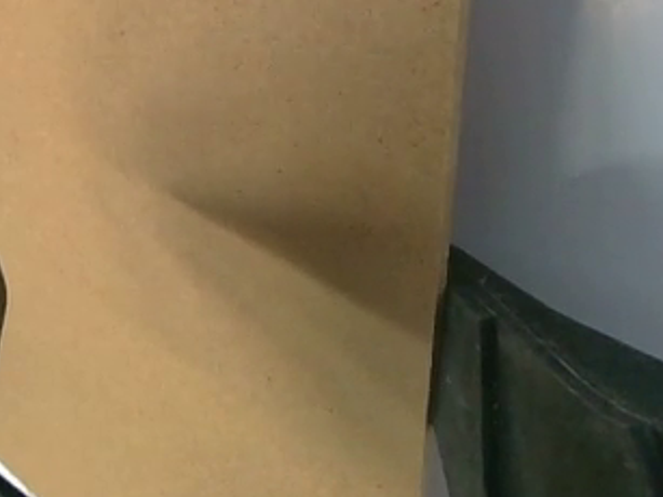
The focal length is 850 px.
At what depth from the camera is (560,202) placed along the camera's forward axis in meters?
0.14

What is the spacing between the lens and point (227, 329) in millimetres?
179

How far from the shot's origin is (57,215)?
0.21 m

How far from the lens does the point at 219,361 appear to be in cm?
18.8

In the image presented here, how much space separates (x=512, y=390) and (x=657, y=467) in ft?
0.11

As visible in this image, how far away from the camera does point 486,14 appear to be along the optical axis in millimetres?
130

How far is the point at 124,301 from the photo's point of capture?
20.4 cm

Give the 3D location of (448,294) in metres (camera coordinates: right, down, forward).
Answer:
(0.017, 0.007, 0.130)

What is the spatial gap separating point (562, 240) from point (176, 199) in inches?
2.86

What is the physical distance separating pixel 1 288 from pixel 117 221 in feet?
0.15

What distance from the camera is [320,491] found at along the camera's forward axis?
7.34 inches

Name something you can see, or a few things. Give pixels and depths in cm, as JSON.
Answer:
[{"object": "board", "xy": [106, 18], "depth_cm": 15.3}]

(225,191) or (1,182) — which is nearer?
(225,191)

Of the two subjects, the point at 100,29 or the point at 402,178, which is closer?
the point at 402,178

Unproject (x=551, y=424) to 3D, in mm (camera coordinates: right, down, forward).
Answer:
(22, 17, 91)

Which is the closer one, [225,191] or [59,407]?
[225,191]

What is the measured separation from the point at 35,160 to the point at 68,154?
1.7 centimetres

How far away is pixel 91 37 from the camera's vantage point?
15.9 centimetres
